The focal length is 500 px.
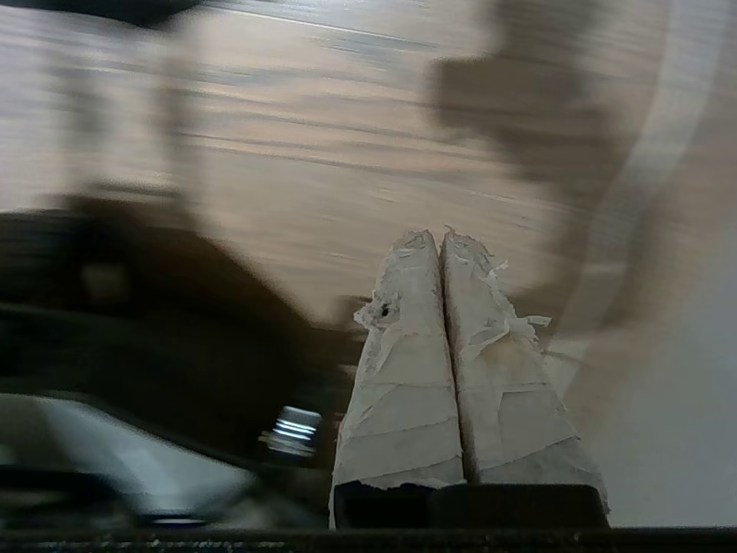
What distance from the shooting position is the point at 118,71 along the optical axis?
465 millimetres

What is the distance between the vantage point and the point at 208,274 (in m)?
0.601

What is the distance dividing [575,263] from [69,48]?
0.561 meters

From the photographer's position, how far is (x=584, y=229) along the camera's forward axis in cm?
54.5

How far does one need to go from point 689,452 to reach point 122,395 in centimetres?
61.4

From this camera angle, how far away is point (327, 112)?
0.478 m

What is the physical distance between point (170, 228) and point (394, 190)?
10.08 inches

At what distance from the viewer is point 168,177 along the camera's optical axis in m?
0.528

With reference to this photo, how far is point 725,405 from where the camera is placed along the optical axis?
523mm

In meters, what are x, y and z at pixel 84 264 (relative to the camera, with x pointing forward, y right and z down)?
(0.486, -0.271, -0.011)

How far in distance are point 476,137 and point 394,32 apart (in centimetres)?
12.5

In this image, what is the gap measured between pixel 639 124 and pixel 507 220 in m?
0.160

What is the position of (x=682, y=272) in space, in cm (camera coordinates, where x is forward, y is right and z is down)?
(57.4, 38.0, -0.5)

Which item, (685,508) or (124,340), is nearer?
(124,340)

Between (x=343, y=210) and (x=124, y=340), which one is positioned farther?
(x=343, y=210)

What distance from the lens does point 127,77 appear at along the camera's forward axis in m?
0.468

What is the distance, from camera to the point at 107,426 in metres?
0.346

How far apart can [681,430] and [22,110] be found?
2.667 feet

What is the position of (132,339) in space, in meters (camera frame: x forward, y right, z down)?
(0.392, -0.183, 0.049)

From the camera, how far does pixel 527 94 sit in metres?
0.456

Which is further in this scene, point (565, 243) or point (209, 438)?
point (565, 243)
